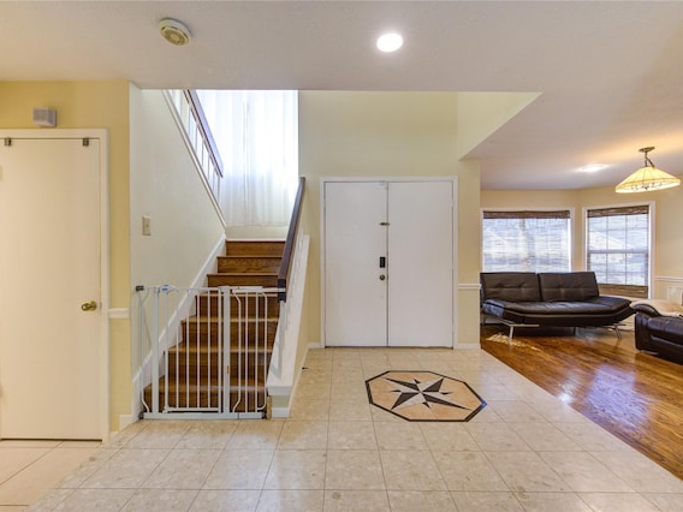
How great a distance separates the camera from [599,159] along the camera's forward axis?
3.80 metres

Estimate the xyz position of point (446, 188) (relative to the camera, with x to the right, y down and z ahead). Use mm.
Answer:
(1282, -831, 3731)

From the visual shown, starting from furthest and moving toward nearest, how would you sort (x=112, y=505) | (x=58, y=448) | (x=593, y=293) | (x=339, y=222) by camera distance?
(x=593, y=293) → (x=339, y=222) → (x=58, y=448) → (x=112, y=505)

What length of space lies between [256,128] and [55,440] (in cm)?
369

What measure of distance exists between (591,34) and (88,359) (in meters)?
3.66

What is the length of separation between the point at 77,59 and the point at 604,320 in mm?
6214

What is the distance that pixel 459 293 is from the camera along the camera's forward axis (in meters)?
3.77

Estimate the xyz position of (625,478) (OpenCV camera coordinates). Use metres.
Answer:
(1.49, 1.17, 1.63)

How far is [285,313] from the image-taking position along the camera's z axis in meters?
2.41

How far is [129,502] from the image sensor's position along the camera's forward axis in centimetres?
142

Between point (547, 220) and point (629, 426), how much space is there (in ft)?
13.6

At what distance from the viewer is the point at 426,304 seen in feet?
12.3

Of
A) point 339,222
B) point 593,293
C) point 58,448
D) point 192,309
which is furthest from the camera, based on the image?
point 593,293

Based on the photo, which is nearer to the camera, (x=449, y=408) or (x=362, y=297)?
(x=449, y=408)

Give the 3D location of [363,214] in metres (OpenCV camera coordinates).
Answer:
(0.27, -0.51, 3.72)

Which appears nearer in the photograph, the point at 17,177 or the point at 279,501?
the point at 279,501

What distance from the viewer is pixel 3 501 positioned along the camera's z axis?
1526 mm

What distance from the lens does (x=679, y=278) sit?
4579 millimetres

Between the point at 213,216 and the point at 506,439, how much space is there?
346 cm

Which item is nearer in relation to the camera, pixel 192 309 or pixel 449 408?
pixel 449 408

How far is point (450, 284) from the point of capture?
12.3 feet

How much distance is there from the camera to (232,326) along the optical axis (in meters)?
2.66

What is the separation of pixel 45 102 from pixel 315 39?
6.37 feet
